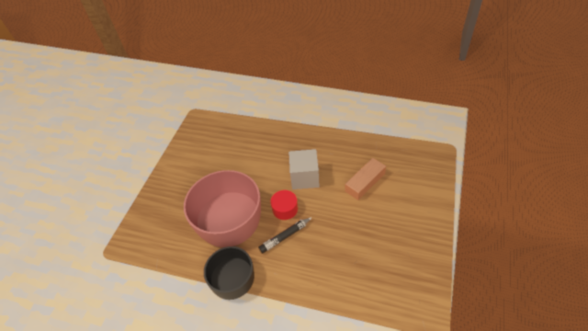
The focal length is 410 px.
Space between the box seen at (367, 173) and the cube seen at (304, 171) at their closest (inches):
1.6 inches
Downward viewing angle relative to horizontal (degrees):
50 deg
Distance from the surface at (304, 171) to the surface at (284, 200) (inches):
2.1 inches
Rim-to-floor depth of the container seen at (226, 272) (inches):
1.0 inches
